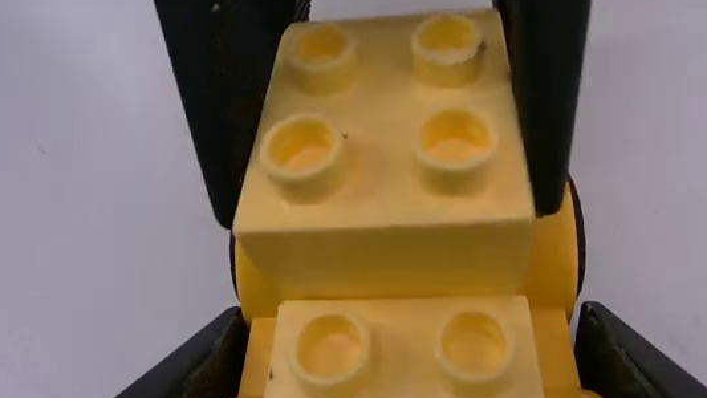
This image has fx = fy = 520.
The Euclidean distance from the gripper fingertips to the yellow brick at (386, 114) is 0.049 m.
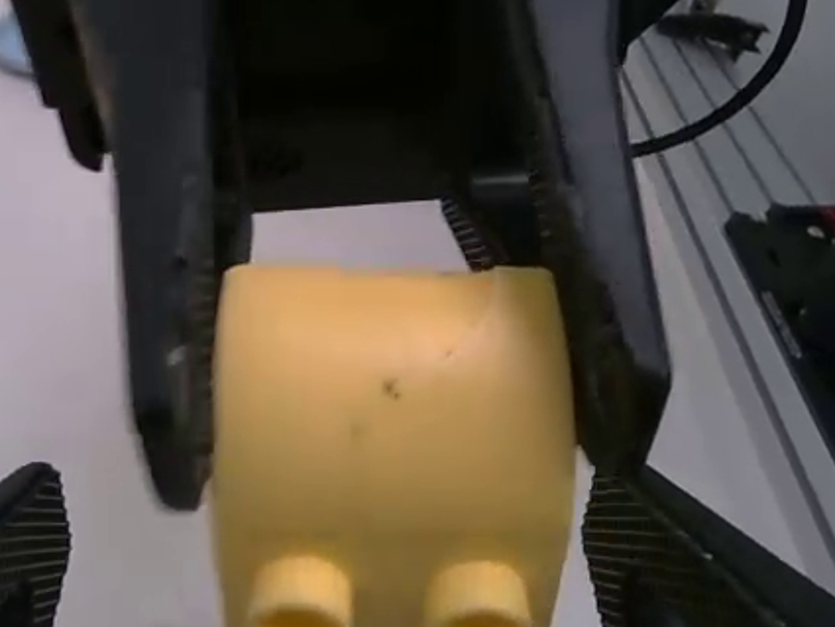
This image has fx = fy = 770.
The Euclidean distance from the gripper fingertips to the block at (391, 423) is 0.035 m.
